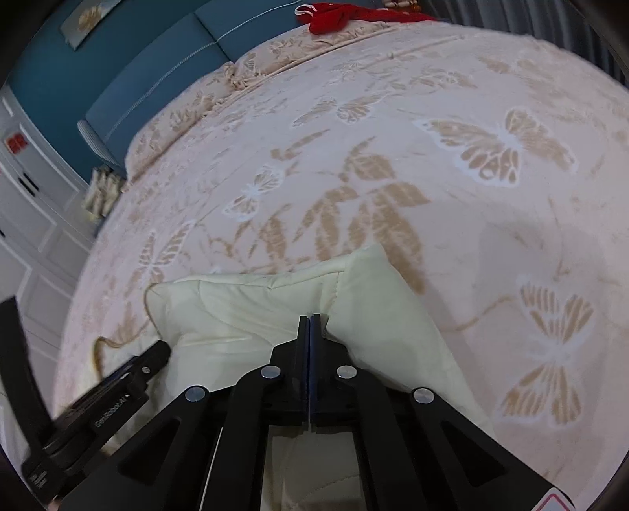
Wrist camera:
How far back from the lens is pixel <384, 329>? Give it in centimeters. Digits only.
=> 9.0
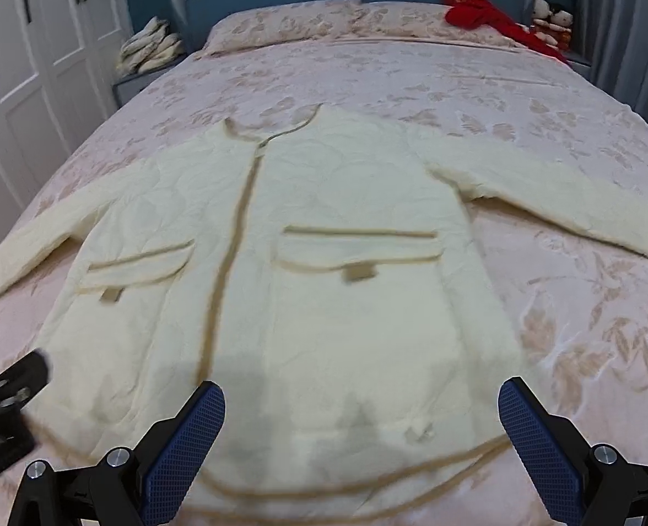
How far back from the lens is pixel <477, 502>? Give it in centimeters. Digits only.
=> 18.0
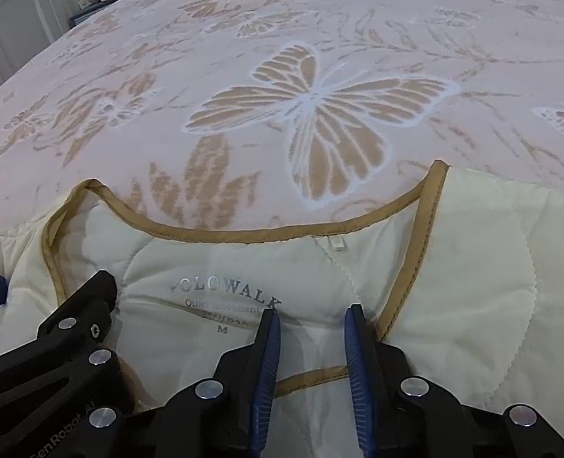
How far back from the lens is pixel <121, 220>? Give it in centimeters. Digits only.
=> 15.6
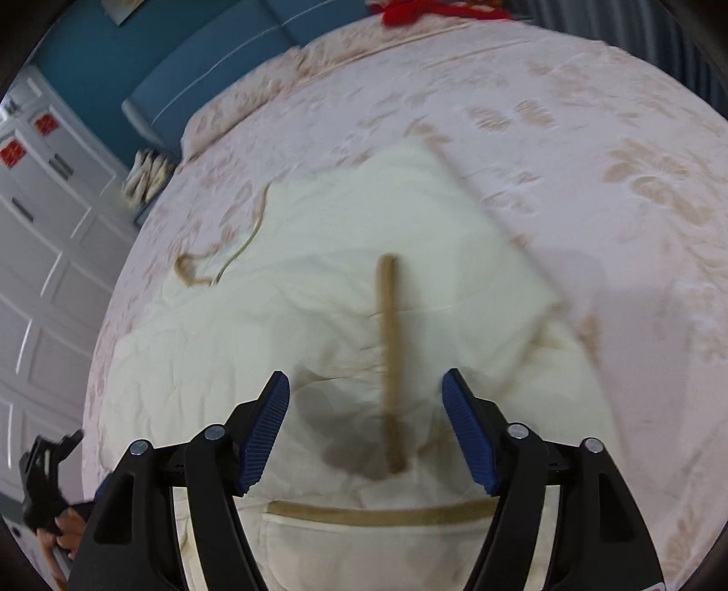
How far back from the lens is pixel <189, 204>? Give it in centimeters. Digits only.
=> 57.2
